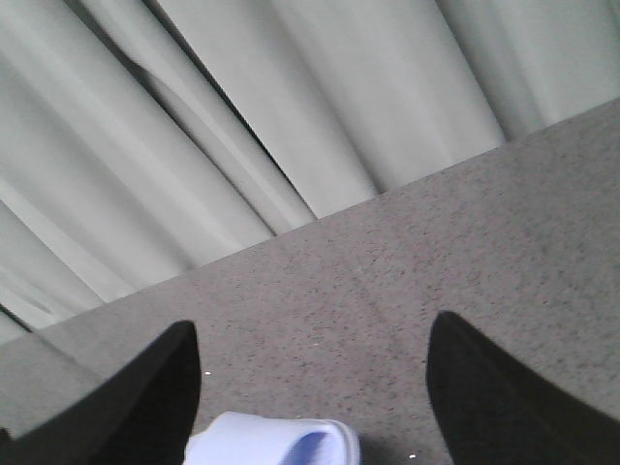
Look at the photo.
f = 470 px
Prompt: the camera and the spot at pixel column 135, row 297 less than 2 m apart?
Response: Yes

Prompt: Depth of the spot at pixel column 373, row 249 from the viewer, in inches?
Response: 21.7 in

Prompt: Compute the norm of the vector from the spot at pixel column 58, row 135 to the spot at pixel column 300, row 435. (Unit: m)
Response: 0.569 m

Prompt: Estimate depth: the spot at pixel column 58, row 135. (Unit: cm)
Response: 67.1 cm

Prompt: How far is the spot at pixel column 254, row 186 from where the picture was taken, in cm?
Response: 66.8 cm

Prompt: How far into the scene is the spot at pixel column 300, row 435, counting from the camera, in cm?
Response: 30.4 cm

